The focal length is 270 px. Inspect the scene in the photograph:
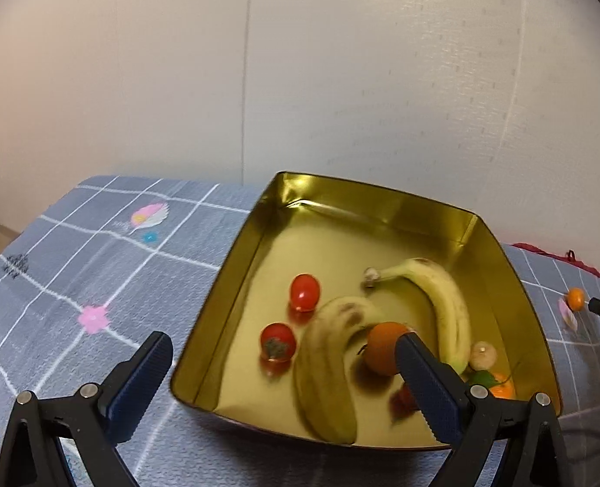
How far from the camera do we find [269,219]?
1.021ft

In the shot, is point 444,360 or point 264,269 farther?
point 264,269

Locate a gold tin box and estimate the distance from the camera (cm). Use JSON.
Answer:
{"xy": [498, 264], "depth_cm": 24.6}

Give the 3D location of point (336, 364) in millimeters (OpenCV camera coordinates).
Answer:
(24, 78, 159)

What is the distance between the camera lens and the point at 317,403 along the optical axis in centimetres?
14.0

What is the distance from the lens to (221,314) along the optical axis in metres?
0.19

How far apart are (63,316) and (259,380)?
0.20m

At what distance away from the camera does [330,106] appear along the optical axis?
0.34 m

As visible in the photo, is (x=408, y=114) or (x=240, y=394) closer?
(x=240, y=394)

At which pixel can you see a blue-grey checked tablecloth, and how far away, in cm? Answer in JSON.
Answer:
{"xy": [68, 291], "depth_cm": 19.5}

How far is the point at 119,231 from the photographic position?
0.28m

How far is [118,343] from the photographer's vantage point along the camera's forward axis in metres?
0.17

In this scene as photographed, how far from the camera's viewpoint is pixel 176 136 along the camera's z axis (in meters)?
0.40

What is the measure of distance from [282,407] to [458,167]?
39.5 cm

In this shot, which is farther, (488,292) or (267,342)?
(488,292)

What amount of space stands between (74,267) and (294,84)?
368mm

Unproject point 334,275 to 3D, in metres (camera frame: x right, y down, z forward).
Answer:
(0.034, 0.032, 0.260)

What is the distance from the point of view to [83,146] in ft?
1.41

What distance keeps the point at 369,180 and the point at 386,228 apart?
3.91 inches
